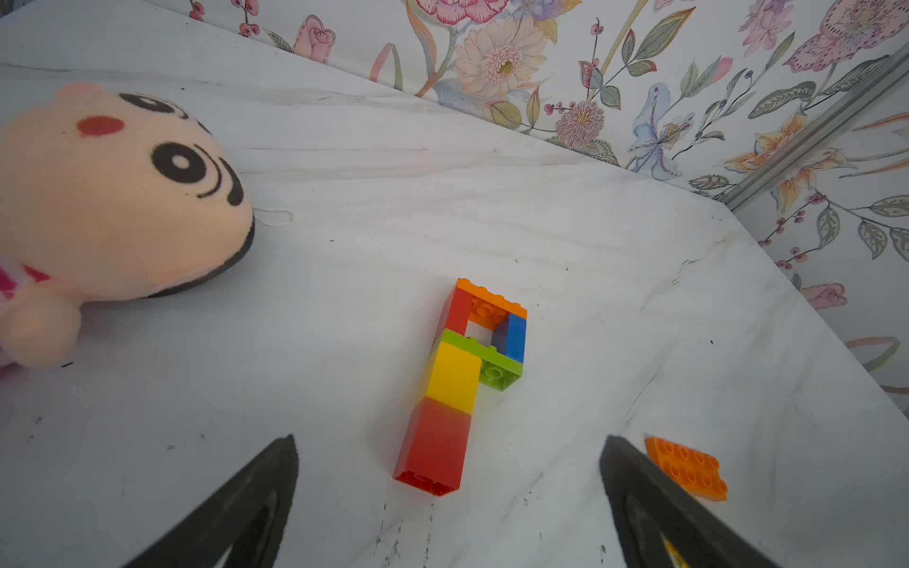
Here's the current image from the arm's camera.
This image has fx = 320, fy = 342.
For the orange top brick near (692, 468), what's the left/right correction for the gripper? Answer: 0.197 m right
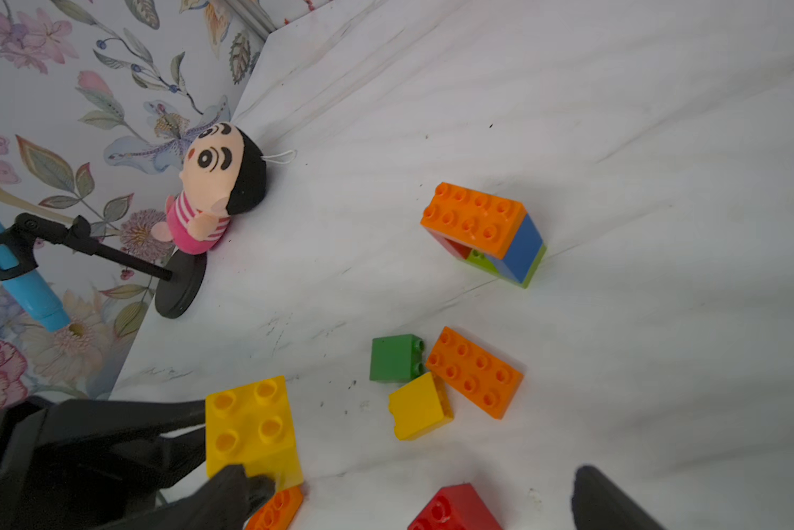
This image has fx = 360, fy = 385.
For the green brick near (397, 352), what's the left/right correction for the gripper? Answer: 0.011 m left
